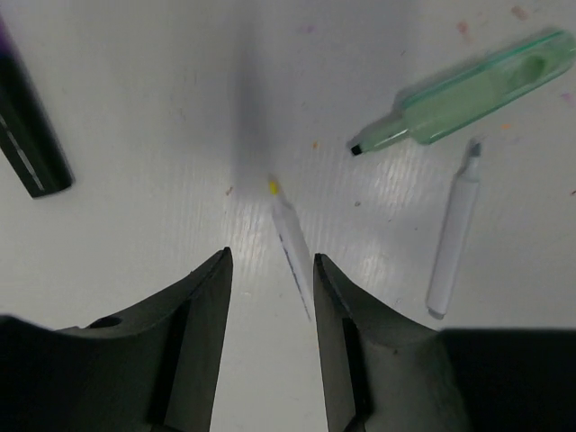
Sorting the image centre and the black pen at (28, 134) by x ascending, which comes first, the object or the centre? The object
Which object has less sideways clearance from the picture's left border, the black pen at (28, 134) or the grey-white pen at (452, 239)? The black pen
Taking error as where the robot ended minus where it should be, in image x increasing rightward: if it should be at the pale yellow-white pen at (290, 241) but ended at the grey-white pen at (452, 239), is the error positive or negative? Positive
